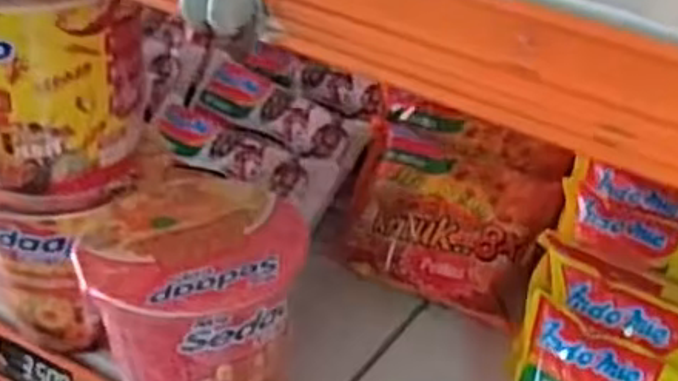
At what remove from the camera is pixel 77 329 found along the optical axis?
52.3 cm

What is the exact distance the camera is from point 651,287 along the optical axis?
0.45 metres

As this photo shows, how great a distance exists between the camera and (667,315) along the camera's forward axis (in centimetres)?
42.2

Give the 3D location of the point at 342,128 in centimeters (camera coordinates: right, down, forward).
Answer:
(0.5, -4.3, 62.4)

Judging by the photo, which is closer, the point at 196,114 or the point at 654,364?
the point at 654,364

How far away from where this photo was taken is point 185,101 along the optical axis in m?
0.68

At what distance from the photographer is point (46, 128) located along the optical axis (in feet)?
1.49

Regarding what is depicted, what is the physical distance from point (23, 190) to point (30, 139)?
0.103 ft

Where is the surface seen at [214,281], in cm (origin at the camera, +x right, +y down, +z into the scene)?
(-5.6, 4.3, 42.5)

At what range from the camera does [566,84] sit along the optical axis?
9.81 inches

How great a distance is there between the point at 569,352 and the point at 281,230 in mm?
156

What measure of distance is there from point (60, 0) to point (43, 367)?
241mm

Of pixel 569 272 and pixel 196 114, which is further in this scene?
pixel 196 114

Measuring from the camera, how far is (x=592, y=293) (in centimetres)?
43.7

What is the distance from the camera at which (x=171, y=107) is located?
0.66 metres

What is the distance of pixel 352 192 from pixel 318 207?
0.04m

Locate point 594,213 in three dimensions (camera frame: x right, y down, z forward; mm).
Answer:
(150, 13, 505)

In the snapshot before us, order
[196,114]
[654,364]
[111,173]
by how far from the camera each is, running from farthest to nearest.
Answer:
[196,114]
[111,173]
[654,364]

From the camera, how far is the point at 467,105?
0.884 ft

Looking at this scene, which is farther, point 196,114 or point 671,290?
point 196,114

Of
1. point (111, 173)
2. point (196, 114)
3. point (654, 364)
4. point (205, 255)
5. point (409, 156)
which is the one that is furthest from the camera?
point (196, 114)

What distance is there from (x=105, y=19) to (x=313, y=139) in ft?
0.70

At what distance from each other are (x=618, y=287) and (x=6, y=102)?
1.013ft
